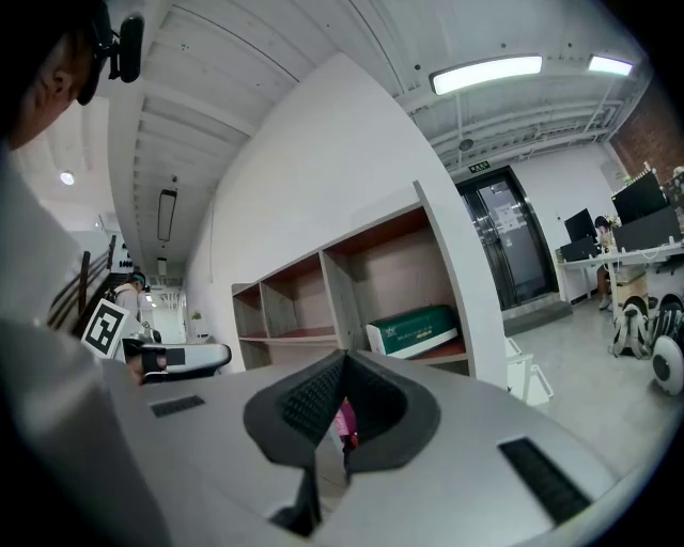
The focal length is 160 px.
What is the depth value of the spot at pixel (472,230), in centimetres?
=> 31.1 centimetres
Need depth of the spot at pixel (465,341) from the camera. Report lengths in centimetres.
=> 21.3 centimetres
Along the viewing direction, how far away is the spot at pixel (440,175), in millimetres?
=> 349 millimetres
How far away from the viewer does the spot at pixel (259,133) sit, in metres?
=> 1.053 metres
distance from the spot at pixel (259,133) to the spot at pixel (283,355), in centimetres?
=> 170.3 centimetres
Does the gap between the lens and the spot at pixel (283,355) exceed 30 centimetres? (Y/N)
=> Y
